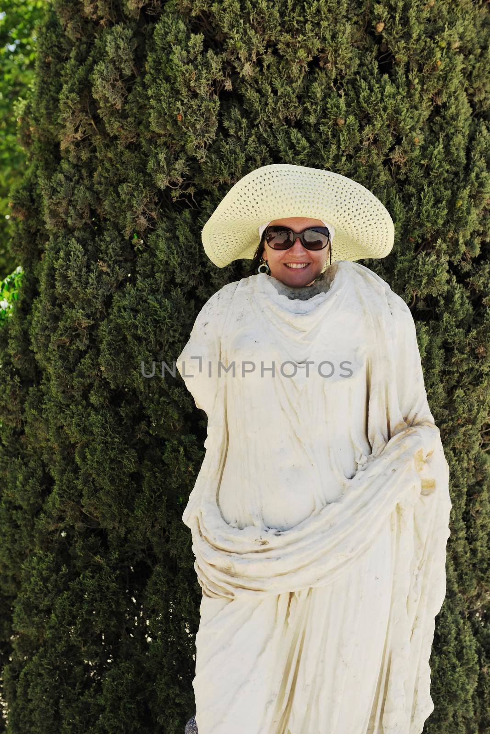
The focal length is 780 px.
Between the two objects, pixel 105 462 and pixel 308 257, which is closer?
pixel 308 257

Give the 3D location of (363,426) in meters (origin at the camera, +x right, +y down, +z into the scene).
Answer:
(0.46, 0.23, 3.04)

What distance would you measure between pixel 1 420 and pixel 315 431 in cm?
271

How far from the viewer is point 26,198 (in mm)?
4957

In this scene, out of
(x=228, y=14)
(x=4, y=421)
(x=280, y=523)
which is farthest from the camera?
(x=4, y=421)

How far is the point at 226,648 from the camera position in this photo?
9.44ft

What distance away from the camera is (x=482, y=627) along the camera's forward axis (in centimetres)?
463

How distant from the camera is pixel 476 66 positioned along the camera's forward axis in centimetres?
444

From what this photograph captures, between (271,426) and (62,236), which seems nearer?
(271,426)

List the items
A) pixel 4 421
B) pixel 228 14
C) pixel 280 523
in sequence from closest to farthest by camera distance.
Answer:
pixel 280 523
pixel 228 14
pixel 4 421

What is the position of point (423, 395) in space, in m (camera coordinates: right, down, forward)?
(0.71, 0.11, 3.11)

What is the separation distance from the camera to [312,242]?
10.3 feet

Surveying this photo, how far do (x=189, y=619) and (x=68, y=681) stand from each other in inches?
32.9

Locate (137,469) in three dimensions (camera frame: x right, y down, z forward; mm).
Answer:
(-608, 581, 4453)

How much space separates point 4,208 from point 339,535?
8.79 meters

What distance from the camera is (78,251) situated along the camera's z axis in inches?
177

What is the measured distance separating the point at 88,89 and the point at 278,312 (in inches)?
93.7

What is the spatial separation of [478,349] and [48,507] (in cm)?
267

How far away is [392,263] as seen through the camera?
174 inches

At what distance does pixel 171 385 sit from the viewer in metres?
4.44

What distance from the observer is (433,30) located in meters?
4.32

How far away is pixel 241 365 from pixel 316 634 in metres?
1.02

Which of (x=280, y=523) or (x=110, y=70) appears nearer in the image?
(x=280, y=523)
